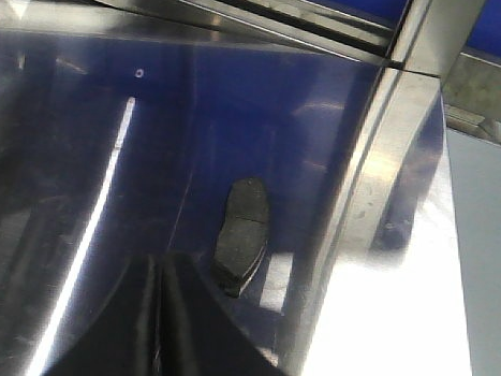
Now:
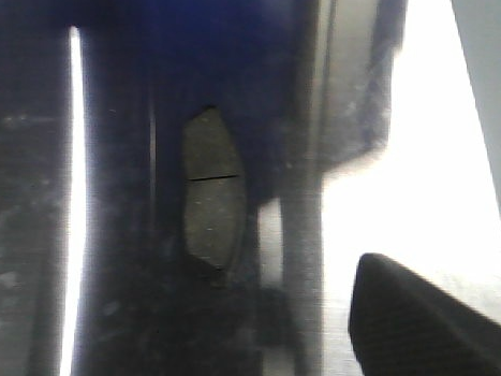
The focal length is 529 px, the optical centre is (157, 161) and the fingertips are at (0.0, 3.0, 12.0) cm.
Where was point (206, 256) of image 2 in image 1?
[229, 265]
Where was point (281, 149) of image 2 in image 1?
[303, 223]
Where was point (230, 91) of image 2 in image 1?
[271, 176]
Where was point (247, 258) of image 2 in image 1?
[257, 283]
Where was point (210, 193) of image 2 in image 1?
[243, 227]
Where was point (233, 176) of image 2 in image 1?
[263, 223]
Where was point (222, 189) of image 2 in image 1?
[252, 228]
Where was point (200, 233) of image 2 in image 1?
[228, 249]
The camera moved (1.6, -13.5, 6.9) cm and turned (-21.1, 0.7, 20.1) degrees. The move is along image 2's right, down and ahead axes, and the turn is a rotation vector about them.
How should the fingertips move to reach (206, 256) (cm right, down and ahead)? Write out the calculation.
Same point in image 1: (229, 265)
Lens distortion: small
Without the rotation = (229, 265) rotated by (21.1, -0.7, -20.1) degrees = (220, 42)
Shift in y = 42 - 256 = -214 px
Pixels from centre = 42 - 161 = -119 px
Depth = (focal length * move down - pixels from centre * move ahead) / shift = (529 * (-13.5) - (-119) * 6.9) / (-214) = (-7141.5 - (-821.1)) / (-214) = -6320.4 / (-214) = 29.5 cm
Right of the camera = (x - centre x) * depth / focal length = (206 - 157) * 29.5 / 529 = 2.7 cm
Down from the camera = (y - centre y) * depth / focal length = (256 - 161) * 29.5 / 529 = 5.3 cm
Offset = (right, down, depth) - fingertips = (2.7, 5.3, 29.5) - (0.0, 3.0, 12.0) = (2.7, 2.3, 17.5) cm
Would the fingertips close on that exact spot? no
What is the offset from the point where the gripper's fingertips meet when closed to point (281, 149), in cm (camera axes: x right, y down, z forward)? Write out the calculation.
Same point in image 1: (303, 223)
Lens distortion: small
Without the rotation = (303, 223) rotated by (21.1, -0.7, -20.1) degrees = (280, -27)
Shift in y = -27 - 149 = -176 px
Pixels from centre = -27 - 161 = -188 px
Depth = (focal length * move down - pixels from centre * move ahead) / shift = (529 * (-13.5) - (-188) * 6.9) / (-176) = (-7141.5 - (-1297.2)) / (-176) = -5844.3 / (-176) = 33.2 cm
Right of the camera = (x - centre x) * depth / focal length = (281 - 157) * 33.2 / 529 = 7.8 cm
Down from the camera = (y - centre y) * depth / focal length = (149 - 161) * 33.2 / 529 = -0.8 cm
Offset = (right, down, depth) - fingertips = (7.8, -0.8, 33.2) - (0.0, 3.0, 12.0) = (7.8, -3.8, 21.2) cm
Would the fingertips close on that exact spot? no
